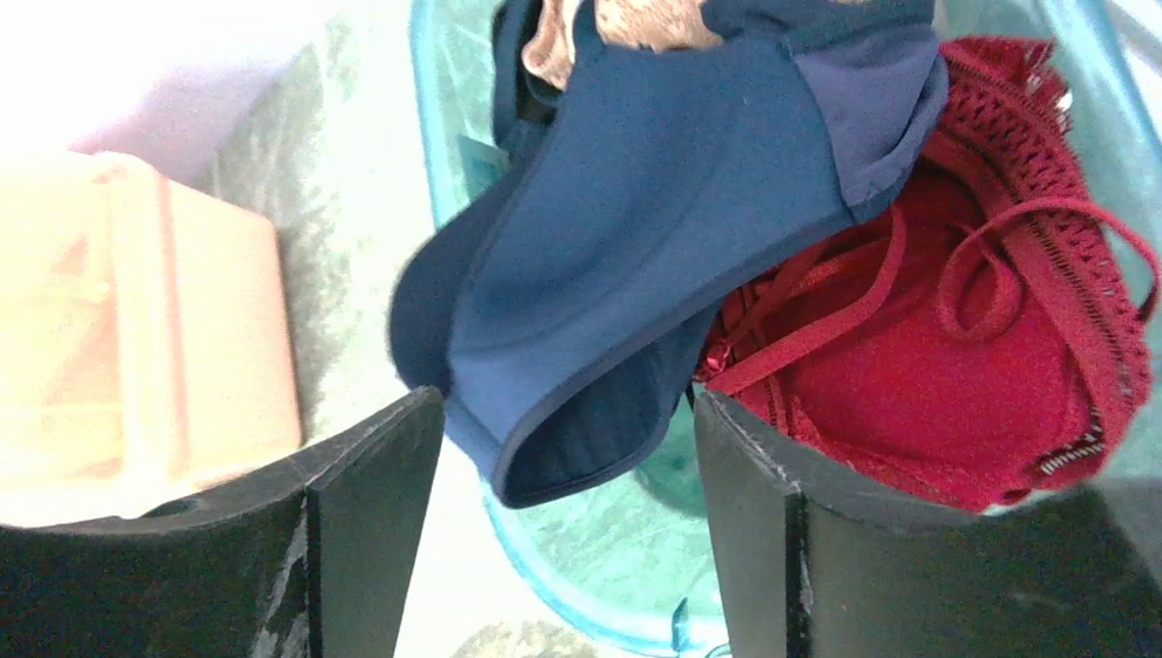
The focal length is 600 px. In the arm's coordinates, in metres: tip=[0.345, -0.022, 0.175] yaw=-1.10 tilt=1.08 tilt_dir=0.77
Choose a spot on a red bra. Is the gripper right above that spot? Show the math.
Red bra: at (932, 372)
Spot straight below the gripper: (671, 403)
Error right in the image ≈ 0.082 m
Error up in the image ≈ 0.009 m
Image right, in the arm's axes = (cos(yaw), sin(yaw)) = (cos(-1.10), sin(-1.10)) = (0.454, -0.891)
Image up, in the arm's axes = (-sin(yaw), cos(yaw)) = (0.891, 0.454)
Move = error right × image right + error up × image up = 0.082 × (0.454, -0.891) + 0.009 × (0.891, 0.454) = (0.045, -0.069) m
Target = tip + move = (0.345, -0.022) + (0.045, -0.069) = (0.390, -0.091) m
Distance to move = √(0.045² + (-0.069)²) = 0.082 m
Lined up (within 0.02 m)? 0.082 ≥ 0.02, so no
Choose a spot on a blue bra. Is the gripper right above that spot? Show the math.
Blue bra: at (659, 221)
Spot straight below the gripper: (671, 403)
Error right in the image ≈ 0.008 m, after correcting for the viewing angle (in raw pixels, the point is left of the landing spot)
Error up in the image ≈ 0.058 m
Image right, in the arm's axes = (cos(yaw), sin(yaw)) = (cos(-1.10), sin(-1.10)) = (0.454, -0.891)
Image up, in the arm's axes = (-sin(yaw), cos(yaw)) = (0.891, 0.454)
Move = error right × image right + error up × image up = 0.008 × (0.454, -0.891) + 0.058 × (0.891, 0.454) = (0.055, 0.019) m
Target = tip + move = (0.345, -0.022) + (0.055, 0.019) = (0.400, -0.003) m
Distance to move = √(0.055² + 0.019²) = 0.058 m
Lined up (within 0.02 m)? 0.058 ≥ 0.02, so no
